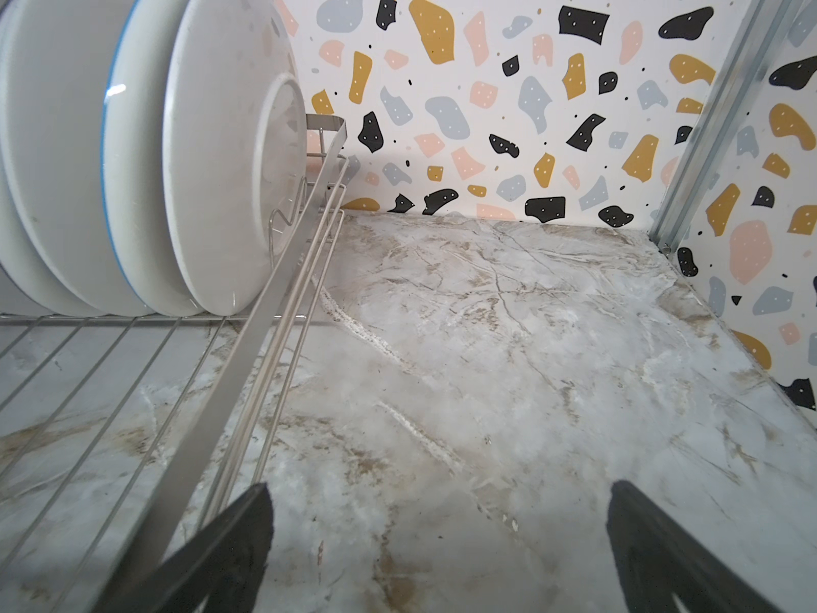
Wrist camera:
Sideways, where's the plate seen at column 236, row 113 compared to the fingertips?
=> That's 0.108 m left.
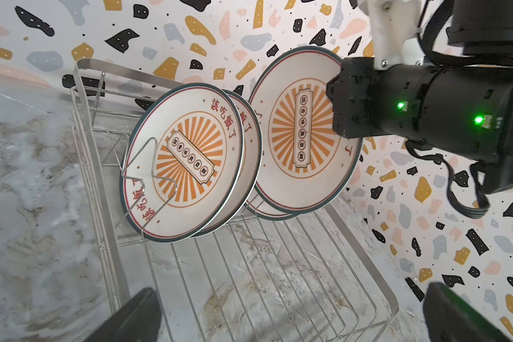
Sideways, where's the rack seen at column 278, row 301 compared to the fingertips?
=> That's 0.018 m left.
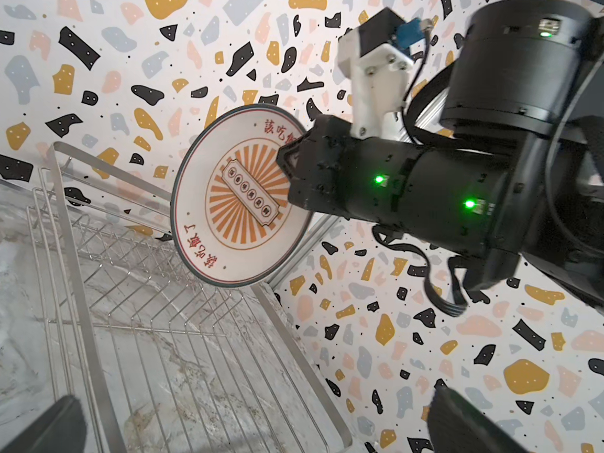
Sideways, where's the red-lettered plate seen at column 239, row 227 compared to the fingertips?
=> That's 0.016 m left.
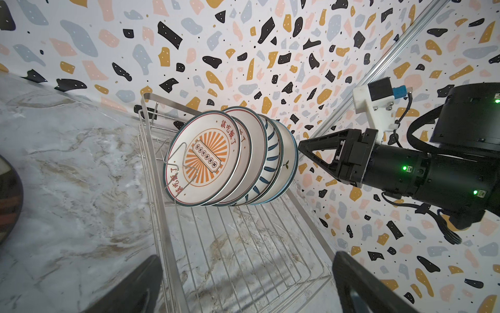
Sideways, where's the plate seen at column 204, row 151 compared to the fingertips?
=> That's 0.084 m left.
